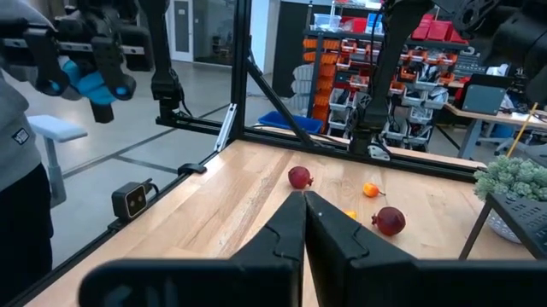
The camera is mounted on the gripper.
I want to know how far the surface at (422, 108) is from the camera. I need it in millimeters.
2186

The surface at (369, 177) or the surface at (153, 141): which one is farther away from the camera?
surface at (153, 141)

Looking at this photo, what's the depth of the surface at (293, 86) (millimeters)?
3042

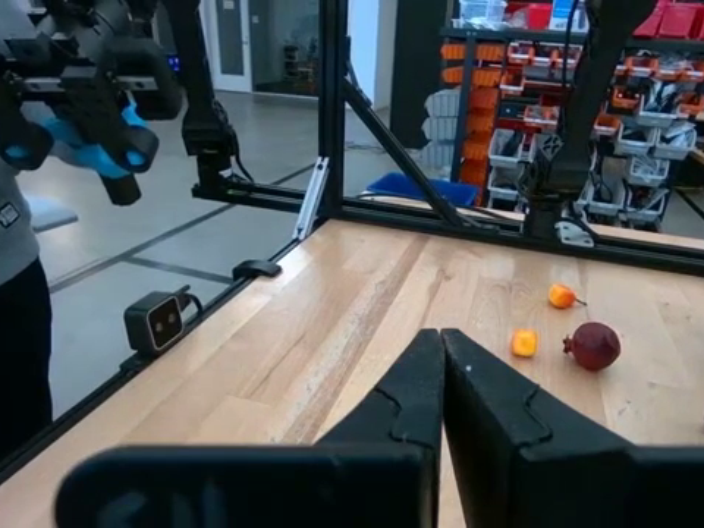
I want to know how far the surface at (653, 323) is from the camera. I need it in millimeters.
554

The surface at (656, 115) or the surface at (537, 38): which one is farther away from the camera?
surface at (537, 38)

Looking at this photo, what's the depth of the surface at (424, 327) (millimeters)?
539

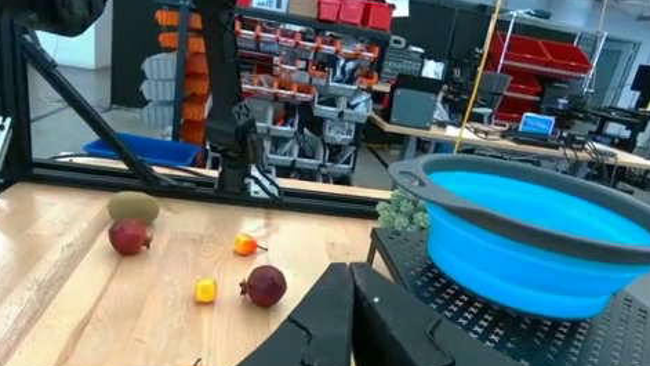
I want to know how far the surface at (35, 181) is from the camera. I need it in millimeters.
738

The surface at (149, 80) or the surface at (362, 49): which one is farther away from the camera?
surface at (149, 80)

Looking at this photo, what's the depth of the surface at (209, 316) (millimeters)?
483

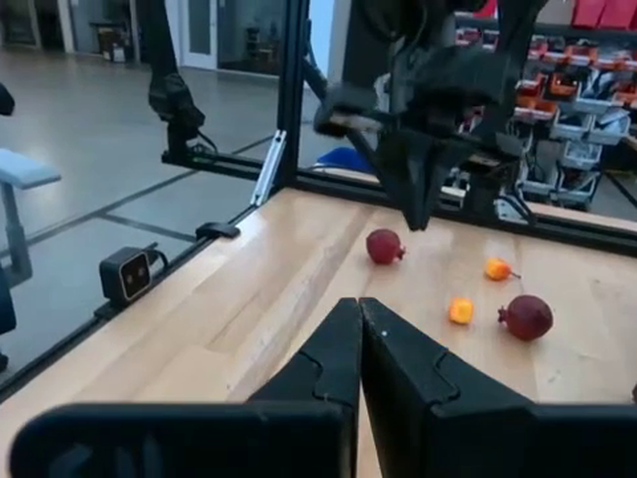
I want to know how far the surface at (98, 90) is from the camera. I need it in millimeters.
5432

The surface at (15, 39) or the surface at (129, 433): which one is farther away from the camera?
surface at (15, 39)

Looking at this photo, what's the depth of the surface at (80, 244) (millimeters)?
2205

